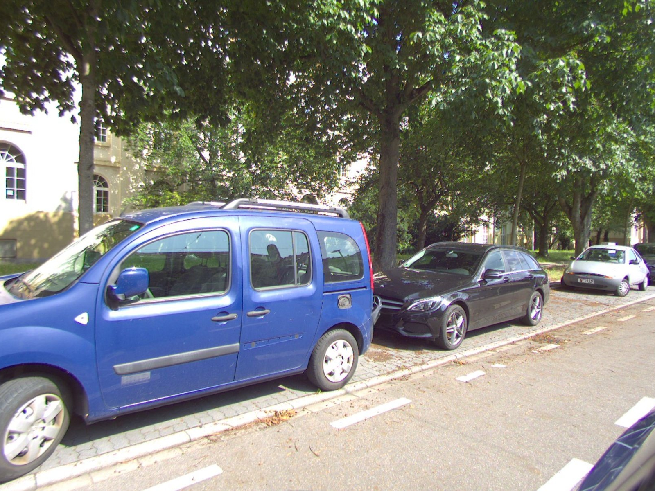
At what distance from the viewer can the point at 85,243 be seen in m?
3.88

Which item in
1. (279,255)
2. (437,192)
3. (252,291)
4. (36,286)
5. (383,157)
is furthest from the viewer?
(437,192)

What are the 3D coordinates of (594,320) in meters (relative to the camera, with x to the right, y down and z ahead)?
(5.26, 1.43, 8.42)

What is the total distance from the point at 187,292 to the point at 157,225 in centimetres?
133

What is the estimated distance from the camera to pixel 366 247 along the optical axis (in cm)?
451

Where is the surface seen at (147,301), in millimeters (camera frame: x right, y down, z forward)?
(-1966, 584, 4313)

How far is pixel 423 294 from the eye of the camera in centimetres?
577

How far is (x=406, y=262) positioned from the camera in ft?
25.3

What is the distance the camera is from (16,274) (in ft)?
11.7

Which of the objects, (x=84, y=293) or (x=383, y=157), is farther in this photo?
(x=383, y=157)

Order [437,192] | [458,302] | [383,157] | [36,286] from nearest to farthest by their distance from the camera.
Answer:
1. [36,286]
2. [458,302]
3. [383,157]
4. [437,192]

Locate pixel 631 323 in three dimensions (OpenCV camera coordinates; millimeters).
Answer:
(5794, 1438, 8201)

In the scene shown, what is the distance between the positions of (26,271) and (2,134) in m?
15.8

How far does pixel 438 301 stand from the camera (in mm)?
5787

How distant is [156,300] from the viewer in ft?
14.2

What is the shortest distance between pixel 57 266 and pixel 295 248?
2316 mm

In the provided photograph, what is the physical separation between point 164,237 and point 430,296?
3.97 meters

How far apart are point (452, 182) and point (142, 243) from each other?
18895 millimetres

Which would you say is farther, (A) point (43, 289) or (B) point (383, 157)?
(B) point (383, 157)

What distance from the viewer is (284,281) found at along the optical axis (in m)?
4.35

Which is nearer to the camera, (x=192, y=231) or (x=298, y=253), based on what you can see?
(x=192, y=231)

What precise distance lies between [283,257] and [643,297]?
37.5ft

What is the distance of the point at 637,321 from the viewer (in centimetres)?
838
